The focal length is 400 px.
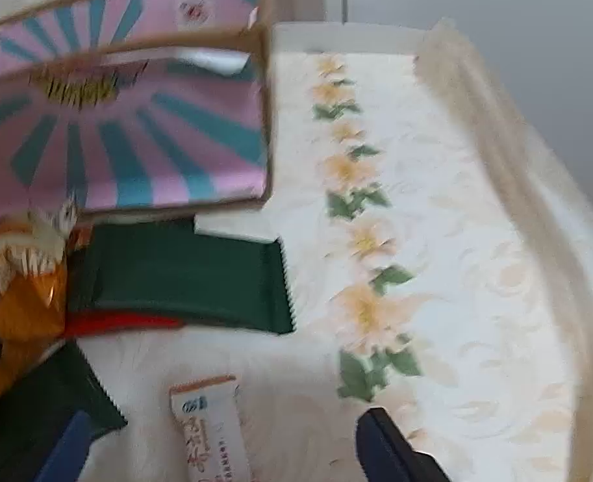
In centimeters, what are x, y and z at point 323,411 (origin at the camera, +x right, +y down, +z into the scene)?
(1.2, 6.6, 14.7)

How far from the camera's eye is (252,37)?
0.148 meters

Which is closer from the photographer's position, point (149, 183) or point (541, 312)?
point (541, 312)

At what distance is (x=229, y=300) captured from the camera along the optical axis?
16.6 cm

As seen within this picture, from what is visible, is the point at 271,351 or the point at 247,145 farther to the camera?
the point at 247,145

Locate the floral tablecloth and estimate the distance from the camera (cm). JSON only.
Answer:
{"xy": [447, 288], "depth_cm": 18.7}

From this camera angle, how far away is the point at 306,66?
12.90 inches

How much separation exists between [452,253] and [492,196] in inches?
2.47

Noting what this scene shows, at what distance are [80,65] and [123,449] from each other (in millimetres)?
167

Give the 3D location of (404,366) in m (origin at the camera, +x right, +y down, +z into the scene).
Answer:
(0.048, 0.051, 0.160)

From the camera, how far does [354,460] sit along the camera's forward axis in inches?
5.28

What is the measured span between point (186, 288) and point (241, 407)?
0.179 ft

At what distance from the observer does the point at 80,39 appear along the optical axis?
278 mm

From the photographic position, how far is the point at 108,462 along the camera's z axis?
0.128 meters

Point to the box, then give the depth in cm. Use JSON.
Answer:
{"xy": [116, 145], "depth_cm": 18.4}

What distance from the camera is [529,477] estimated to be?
126 millimetres

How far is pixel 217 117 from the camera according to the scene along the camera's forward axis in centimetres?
17.7

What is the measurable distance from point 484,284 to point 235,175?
5.47 inches

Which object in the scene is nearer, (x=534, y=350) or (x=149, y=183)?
(x=534, y=350)
